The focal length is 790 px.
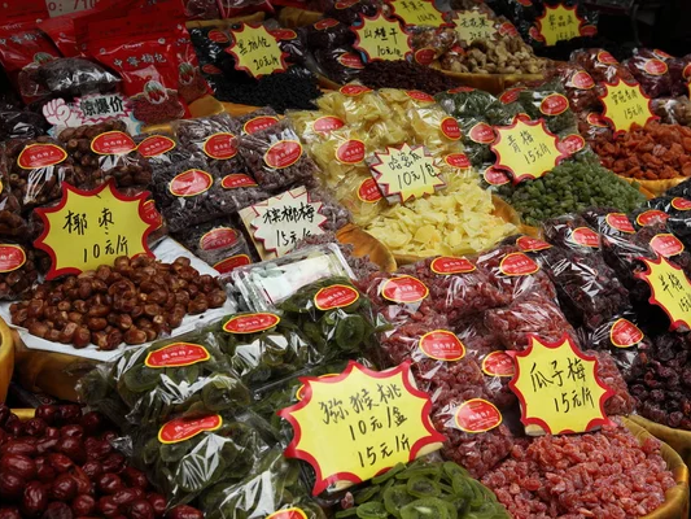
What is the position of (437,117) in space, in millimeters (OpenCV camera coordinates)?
(349, -537, 2991)

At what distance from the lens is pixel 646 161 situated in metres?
3.26

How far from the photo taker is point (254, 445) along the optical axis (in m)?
1.54

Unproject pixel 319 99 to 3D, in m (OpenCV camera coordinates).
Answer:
(-0.10, -0.62, 3.06)

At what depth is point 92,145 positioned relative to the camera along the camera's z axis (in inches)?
88.5

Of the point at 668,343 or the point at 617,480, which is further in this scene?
the point at 668,343

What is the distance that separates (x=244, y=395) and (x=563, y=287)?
40.5 inches

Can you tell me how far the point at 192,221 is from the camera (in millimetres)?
2409

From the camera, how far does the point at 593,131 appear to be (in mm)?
3459

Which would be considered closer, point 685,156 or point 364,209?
point 364,209

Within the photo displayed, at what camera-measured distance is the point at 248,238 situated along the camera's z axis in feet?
8.13

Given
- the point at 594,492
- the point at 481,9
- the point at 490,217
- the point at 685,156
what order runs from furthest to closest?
the point at 481,9 > the point at 685,156 > the point at 490,217 > the point at 594,492

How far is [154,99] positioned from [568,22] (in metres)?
2.61

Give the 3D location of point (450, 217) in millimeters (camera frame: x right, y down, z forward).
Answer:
(350, -141, 2635)

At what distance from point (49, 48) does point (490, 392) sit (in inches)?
83.5

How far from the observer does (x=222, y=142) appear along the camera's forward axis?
101 inches

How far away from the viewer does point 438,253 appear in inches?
98.5

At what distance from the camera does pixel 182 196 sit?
7.85 ft

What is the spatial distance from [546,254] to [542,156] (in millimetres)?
900

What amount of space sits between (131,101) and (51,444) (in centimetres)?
165

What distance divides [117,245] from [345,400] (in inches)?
35.7

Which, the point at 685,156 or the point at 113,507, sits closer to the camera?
the point at 113,507

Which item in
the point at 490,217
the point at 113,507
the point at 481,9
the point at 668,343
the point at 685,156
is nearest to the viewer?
the point at 113,507
